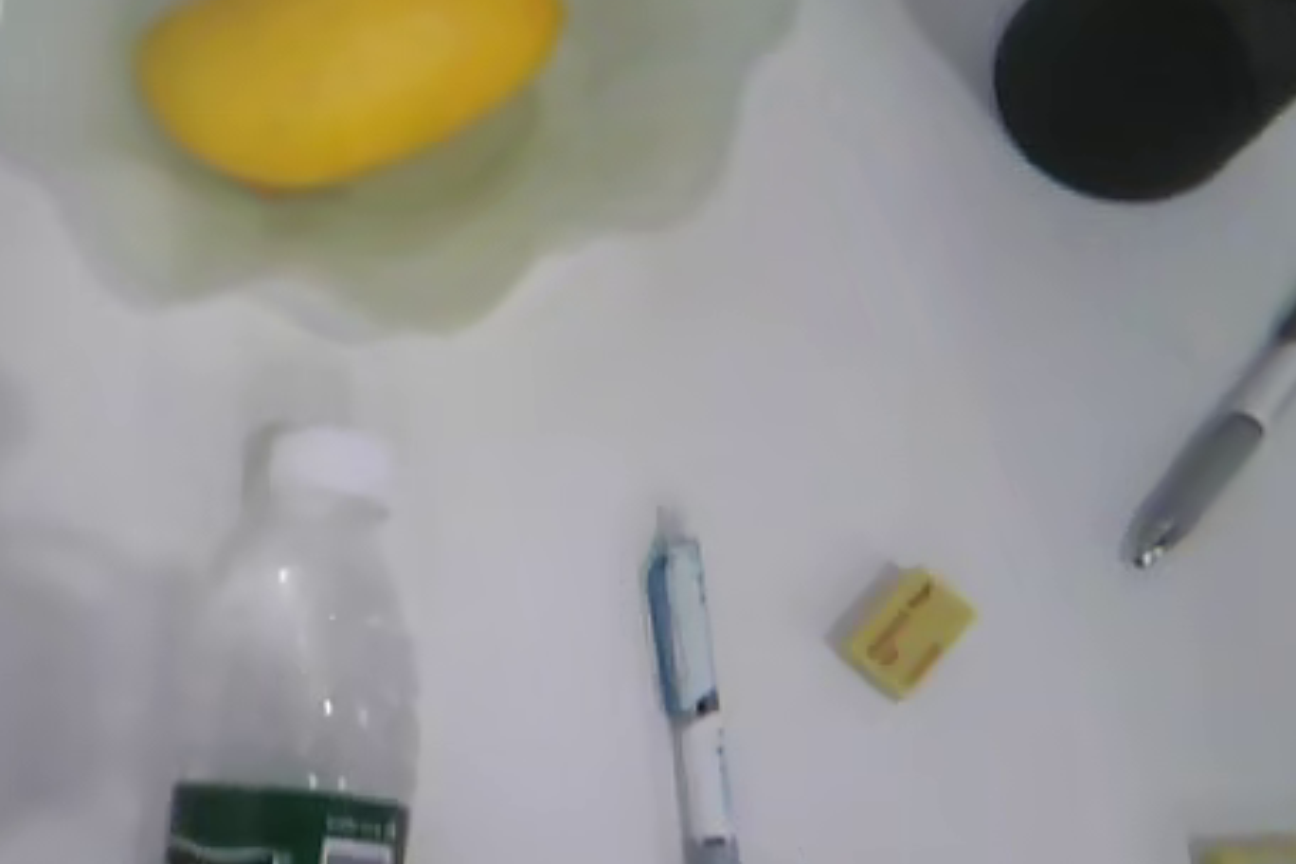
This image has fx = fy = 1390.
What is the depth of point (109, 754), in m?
0.37
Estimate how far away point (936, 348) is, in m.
0.40
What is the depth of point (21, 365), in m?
0.39
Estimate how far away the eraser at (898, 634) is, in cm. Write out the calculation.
Physical span: about 3.4 cm
Endpoints: (864, 676), (942, 582)
Apparent span = sqrt((942 - 864)^2 + (676 - 582)^2) = 122 px
Depth = focal length * physical span / apparent span = 1390 * 3.4 / 122 = 38.7 cm
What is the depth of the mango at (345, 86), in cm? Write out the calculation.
Physical span: about 10.5 cm
Endpoints: (137, 86), (524, 86)
Apparent span = 524 - 137 = 387 px
Depth = focal length * physical span / apparent span = 1390 * 10.5 / 387 = 37.7 cm
